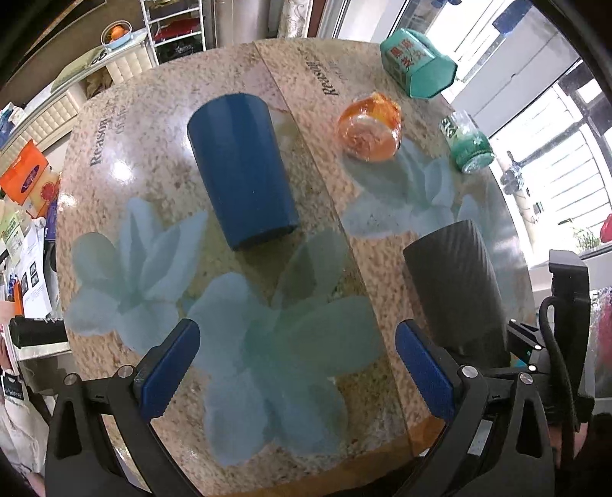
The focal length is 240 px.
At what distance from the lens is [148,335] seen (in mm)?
170

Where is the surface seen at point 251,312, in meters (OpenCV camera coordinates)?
(-0.042, 0.049, 0.190)

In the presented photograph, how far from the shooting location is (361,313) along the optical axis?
0.205 meters

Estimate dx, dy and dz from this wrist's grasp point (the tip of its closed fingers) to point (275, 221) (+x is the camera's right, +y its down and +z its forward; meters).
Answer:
(-0.017, -0.057, 0.023)

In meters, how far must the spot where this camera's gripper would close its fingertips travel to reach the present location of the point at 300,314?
0.068

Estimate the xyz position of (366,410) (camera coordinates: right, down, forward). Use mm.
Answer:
(64, 152, 186)

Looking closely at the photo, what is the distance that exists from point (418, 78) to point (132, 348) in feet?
1.589

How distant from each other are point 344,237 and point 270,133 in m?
0.113

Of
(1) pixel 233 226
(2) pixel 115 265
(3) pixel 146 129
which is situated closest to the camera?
(1) pixel 233 226

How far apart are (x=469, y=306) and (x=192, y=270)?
23.1 cm

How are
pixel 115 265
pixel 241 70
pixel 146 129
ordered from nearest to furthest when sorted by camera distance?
1. pixel 115 265
2. pixel 146 129
3. pixel 241 70

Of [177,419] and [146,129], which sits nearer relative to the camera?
[177,419]

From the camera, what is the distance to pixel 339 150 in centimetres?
23.7

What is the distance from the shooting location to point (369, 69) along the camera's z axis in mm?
288

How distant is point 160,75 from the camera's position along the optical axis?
22.9 centimetres

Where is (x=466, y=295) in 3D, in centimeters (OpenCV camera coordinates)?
(12.7, 3.1, 14.7)

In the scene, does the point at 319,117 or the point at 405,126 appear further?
the point at 405,126

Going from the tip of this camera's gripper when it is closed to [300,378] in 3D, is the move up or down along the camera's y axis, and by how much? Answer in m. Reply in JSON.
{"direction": "down", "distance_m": 0.073}

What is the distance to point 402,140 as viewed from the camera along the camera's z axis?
0.259 meters

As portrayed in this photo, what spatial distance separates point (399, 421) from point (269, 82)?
0.434 meters

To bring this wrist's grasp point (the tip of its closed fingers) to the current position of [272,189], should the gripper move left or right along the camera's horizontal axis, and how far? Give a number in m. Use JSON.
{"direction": "left", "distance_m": 0.019}

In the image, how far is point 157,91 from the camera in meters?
0.222

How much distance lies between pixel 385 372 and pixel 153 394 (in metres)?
0.201

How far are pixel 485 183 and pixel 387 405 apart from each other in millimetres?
351

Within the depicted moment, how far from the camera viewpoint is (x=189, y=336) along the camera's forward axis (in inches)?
3.91

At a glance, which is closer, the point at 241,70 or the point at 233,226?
the point at 233,226

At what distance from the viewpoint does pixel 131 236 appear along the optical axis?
0.184m
